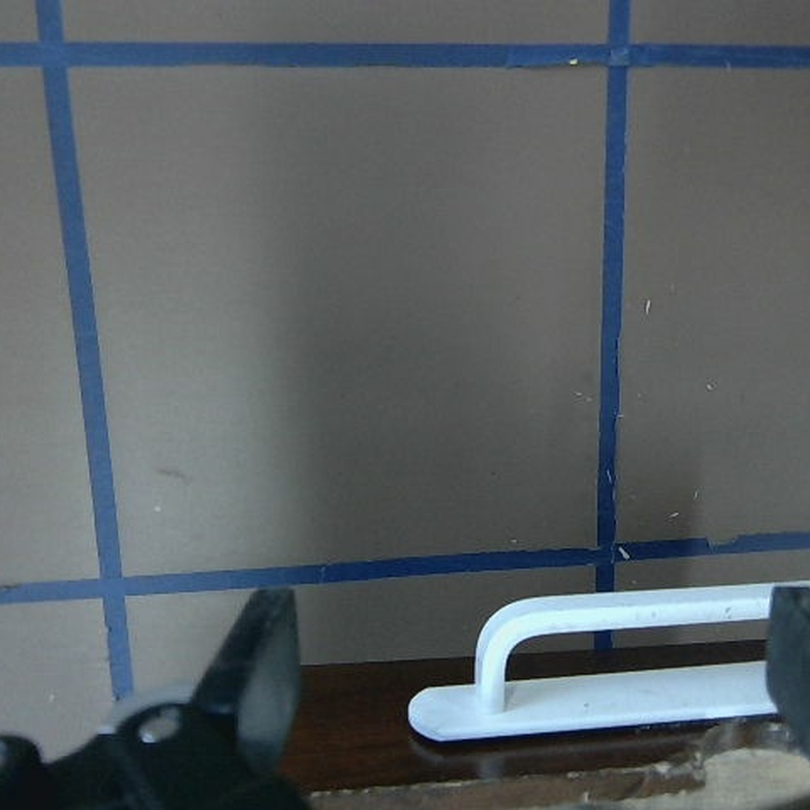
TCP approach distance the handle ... 7 cm
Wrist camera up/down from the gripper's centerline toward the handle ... down
